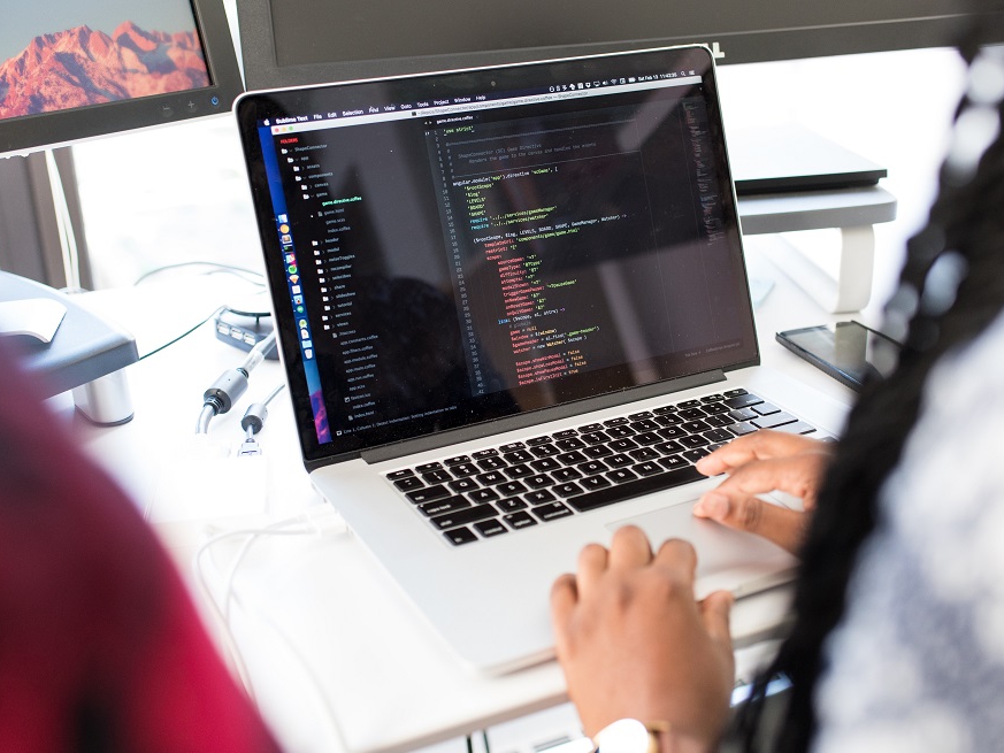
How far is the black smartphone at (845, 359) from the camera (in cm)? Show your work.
Opposite edges: (776, 333), (899, 348)
Real size parallel to the image plane ≈ 12.3 cm
Apparent size = √((899 - 776)² + (348 - 333)²) = 124 px
Focal length ≈ 1020 px
Depth = focal length × real size / apparent size = 1020 × 12.3 / 124 = 101.2 cm
